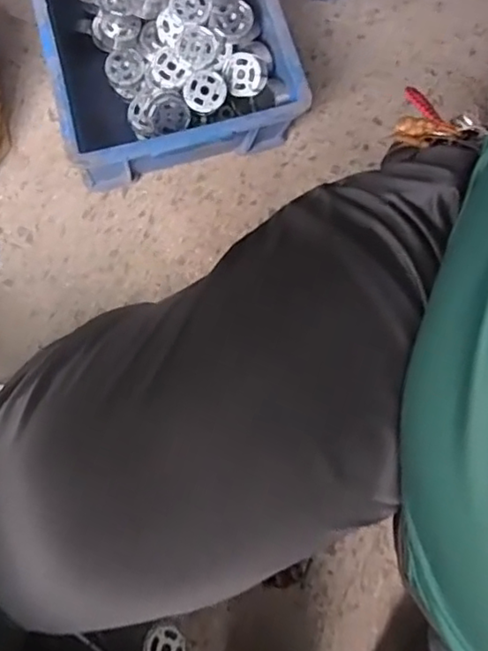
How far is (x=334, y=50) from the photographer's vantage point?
0.833 metres

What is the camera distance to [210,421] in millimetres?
349

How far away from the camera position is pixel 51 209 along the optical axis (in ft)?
2.560

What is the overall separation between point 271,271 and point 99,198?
474 millimetres

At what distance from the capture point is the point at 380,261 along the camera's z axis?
38.7 centimetres

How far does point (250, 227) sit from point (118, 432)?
51.4 centimetres

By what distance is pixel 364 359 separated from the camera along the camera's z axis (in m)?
0.378

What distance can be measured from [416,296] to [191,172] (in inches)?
19.83

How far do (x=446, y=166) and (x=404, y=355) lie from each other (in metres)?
0.148

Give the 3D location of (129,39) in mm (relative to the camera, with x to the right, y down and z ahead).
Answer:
(-147, -370, 697)

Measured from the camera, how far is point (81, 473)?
315mm

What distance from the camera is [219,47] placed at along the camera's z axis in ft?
2.230

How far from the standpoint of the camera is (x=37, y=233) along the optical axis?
2.518 feet

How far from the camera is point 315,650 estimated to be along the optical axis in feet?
2.658

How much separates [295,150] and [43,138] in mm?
358

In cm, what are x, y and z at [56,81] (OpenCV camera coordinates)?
(-22.0, -28.8, 63.8)

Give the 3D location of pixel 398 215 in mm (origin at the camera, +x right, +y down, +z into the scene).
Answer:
(102, -79, 412)
